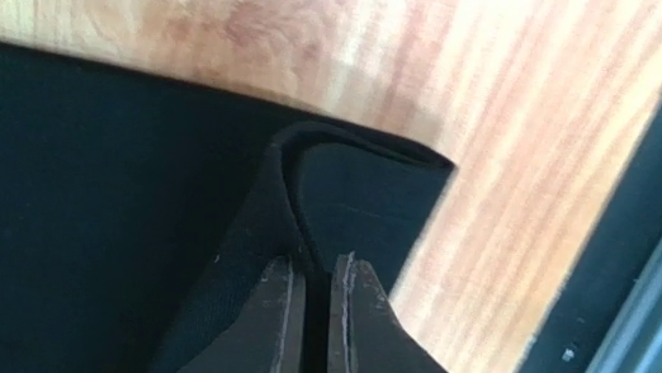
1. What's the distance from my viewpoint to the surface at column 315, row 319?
about 114 mm
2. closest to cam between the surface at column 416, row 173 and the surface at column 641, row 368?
the surface at column 416, row 173
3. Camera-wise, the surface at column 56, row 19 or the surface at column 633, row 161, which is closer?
the surface at column 56, row 19
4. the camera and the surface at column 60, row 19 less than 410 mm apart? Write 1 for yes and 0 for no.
1
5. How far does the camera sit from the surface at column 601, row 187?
about 234 mm
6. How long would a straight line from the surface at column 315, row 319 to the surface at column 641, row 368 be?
about 187 mm
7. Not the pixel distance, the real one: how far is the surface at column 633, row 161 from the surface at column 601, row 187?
about 11 mm
